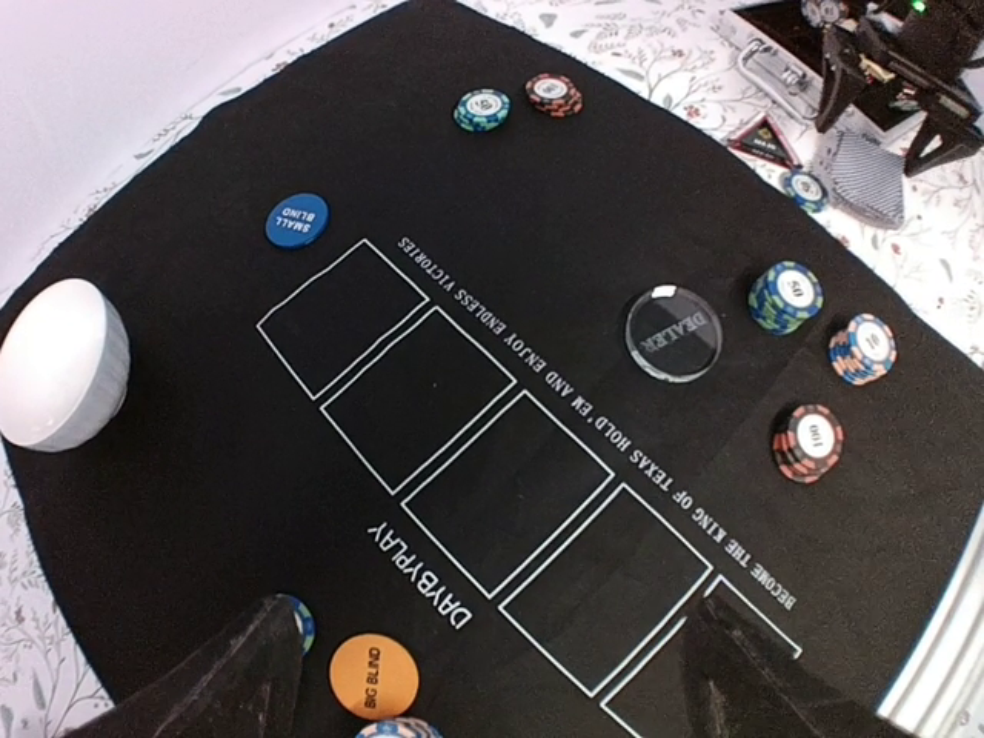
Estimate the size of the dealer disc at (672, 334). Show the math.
True span ≈ 6.1 cm
Edge pixels: (628, 312), (717, 356)
Span in pixels = √((717 − 628)² + (356 − 312)²) = 99 px
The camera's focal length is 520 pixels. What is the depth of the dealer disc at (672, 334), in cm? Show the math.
Depth = focal length × true span / span in pixels = 520 × 6.1 / 99 = 32.0 cm
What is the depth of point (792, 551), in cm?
25.2
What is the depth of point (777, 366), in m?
0.295
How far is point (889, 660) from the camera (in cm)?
21.7
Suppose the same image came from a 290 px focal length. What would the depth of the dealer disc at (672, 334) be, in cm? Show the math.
Depth = focal length × true span / span in pixels = 290 × 6.1 / 99 = 17.9 cm
